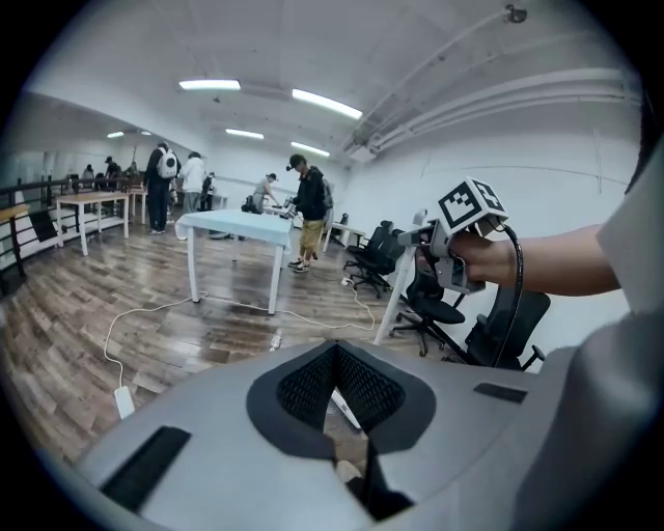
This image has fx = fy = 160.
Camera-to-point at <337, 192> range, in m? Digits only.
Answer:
6.00
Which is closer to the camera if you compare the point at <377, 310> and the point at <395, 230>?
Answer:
point at <377, 310>
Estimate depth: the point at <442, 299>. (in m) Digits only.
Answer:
1.77
